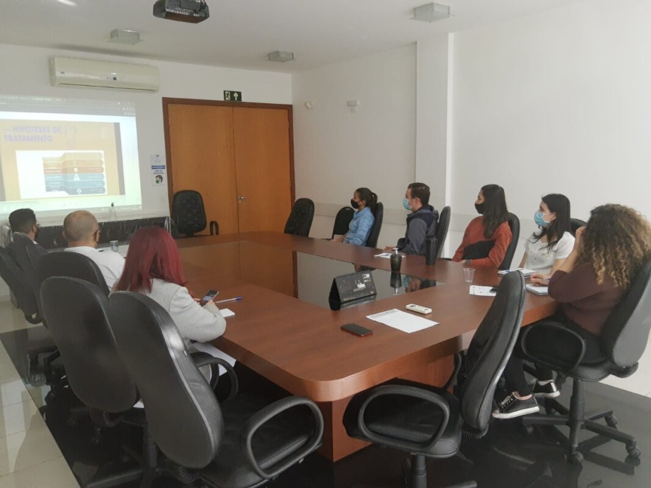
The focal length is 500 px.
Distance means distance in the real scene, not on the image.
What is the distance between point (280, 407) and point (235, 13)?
3709 mm

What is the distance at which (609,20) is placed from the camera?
393 cm

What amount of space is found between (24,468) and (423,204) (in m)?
3.22

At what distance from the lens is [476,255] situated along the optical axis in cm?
362

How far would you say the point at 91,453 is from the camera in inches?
96.9

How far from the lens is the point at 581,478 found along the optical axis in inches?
86.0

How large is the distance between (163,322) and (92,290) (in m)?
0.56

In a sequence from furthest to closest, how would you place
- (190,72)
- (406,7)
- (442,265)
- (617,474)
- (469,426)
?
1. (190,72)
2. (406,7)
3. (442,265)
4. (617,474)
5. (469,426)

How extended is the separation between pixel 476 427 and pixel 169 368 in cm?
105

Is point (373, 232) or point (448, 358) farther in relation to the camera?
point (373, 232)

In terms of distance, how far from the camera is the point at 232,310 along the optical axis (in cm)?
240

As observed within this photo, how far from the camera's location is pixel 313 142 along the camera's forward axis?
7.10m

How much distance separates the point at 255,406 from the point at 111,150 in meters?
4.95

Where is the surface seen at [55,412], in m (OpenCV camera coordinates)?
(-1.57, 0.98, 2.88)

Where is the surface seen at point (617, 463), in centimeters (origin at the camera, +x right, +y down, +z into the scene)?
(135, 101, 229)

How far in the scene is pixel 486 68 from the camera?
190 inches

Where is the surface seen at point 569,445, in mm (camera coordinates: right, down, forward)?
(1153, 953, 2342)

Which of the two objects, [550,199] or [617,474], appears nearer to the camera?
[617,474]

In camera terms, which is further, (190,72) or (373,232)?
(190,72)

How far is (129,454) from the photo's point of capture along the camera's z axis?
94.3 inches

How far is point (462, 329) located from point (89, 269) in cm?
175

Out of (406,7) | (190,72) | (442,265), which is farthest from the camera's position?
(190,72)

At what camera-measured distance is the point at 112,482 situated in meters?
2.17
